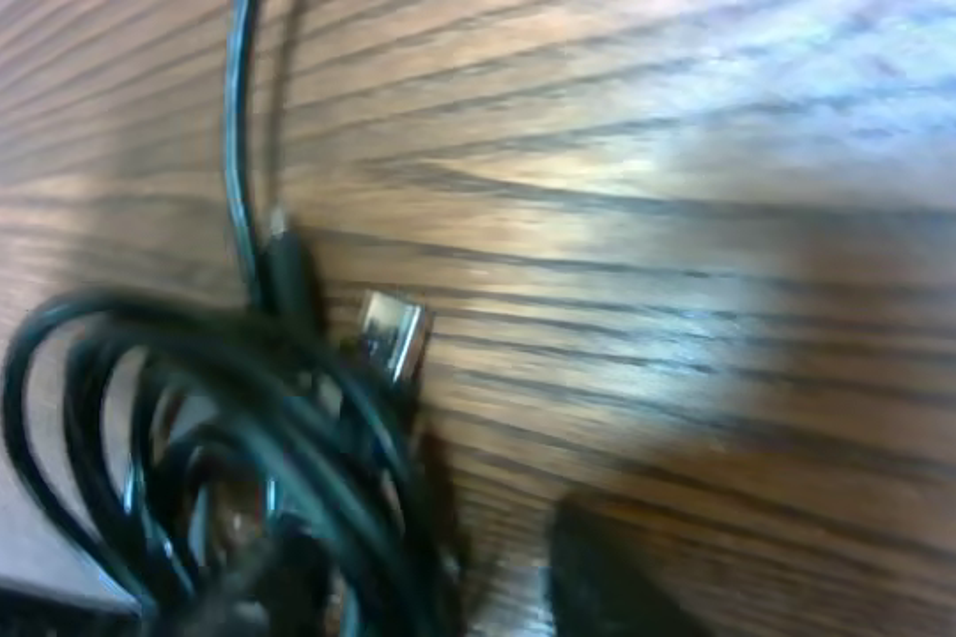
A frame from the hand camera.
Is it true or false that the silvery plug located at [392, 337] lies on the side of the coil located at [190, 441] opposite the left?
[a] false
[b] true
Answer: b
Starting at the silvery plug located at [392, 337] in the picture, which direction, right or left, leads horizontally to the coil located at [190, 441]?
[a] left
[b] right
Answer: a
